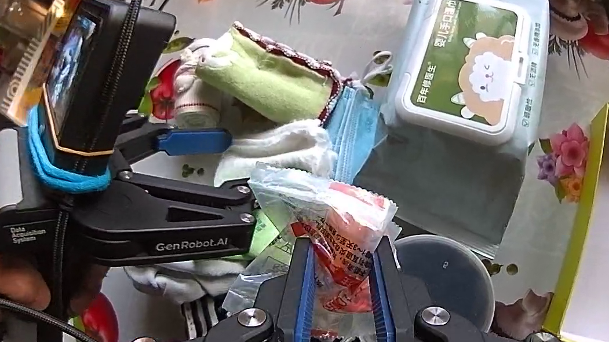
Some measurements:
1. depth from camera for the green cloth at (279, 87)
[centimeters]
24.1
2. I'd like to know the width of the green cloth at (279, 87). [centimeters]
4.4
